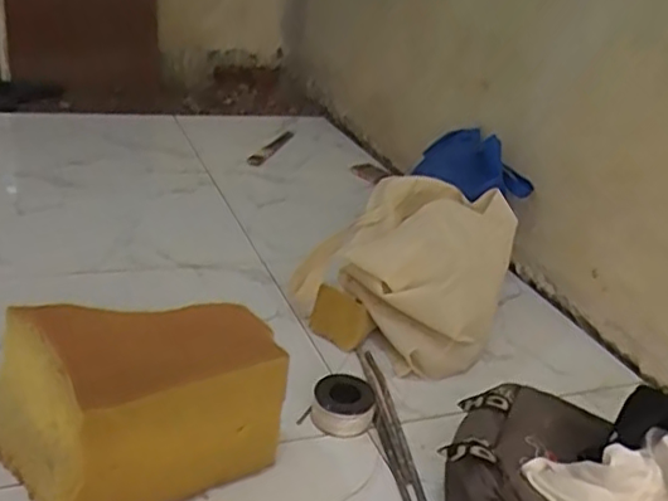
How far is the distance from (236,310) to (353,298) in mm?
295

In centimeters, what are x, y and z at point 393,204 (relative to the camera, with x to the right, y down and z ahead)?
(9.9, -7.6, 116.8)

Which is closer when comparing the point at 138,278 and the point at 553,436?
the point at 553,436

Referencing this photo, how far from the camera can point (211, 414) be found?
74.5cm

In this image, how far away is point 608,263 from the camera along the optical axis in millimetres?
1196

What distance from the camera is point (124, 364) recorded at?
2.534 ft

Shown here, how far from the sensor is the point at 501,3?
1391 mm

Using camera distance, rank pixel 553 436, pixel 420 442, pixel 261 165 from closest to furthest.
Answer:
1. pixel 553 436
2. pixel 420 442
3. pixel 261 165

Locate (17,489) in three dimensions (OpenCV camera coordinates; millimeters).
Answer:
(-346, 261, 772)

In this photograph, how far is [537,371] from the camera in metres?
1.148

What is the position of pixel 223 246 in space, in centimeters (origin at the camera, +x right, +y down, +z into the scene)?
(-19.5, -0.8, 124.7)

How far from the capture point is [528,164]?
1377 mm

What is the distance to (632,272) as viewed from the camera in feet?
3.804

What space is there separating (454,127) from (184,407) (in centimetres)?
98.6

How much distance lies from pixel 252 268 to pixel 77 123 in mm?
1042

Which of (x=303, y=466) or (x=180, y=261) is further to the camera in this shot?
(x=180, y=261)

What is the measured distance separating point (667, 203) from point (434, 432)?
513mm

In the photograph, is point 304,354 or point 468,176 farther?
point 468,176

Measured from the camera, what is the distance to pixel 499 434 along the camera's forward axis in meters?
0.826

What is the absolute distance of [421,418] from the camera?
0.983 metres

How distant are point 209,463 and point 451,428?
0.342 m

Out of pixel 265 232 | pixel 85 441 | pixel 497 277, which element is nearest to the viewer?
pixel 85 441

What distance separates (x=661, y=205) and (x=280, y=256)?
2.247 ft
